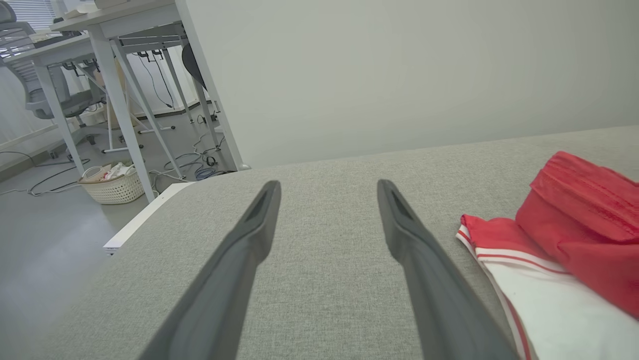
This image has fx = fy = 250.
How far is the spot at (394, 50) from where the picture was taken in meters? 0.578 metres.
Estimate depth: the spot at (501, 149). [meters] About 0.412 metres from the camera.
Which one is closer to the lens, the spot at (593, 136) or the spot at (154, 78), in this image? Should be the spot at (593, 136).
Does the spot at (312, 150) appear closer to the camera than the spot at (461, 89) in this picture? no
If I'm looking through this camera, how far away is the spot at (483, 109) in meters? About 0.618 metres from the camera.
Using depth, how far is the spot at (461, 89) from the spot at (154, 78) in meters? Looks like 2.966 metres.
